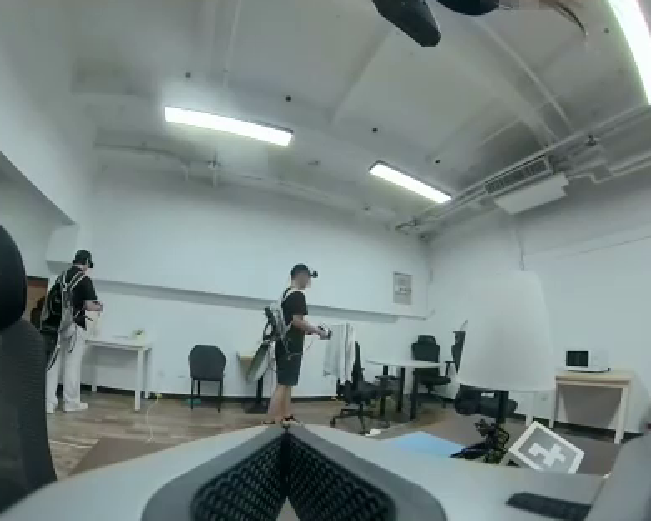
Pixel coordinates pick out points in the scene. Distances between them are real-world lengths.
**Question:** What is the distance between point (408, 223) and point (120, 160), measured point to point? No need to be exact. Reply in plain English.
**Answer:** The distance from point (408, 223) to point (120, 160) is 4.8 metres.

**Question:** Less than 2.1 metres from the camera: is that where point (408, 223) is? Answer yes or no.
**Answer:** No

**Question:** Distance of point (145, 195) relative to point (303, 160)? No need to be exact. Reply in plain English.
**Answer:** A straight line from point (303, 160) to point (145, 195) would be 2.3 metres long.

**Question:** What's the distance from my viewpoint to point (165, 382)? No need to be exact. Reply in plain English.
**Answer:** The depth of point (165, 382) is 2.7 metres.

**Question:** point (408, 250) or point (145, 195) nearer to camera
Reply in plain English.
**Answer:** Between point (408, 250) and point (145, 195), the one closer to the camera is point (145, 195).

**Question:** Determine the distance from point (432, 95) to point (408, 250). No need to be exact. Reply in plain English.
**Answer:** Taking depth into account, point (432, 95) and point (408, 250) are 2.9 metres apart.

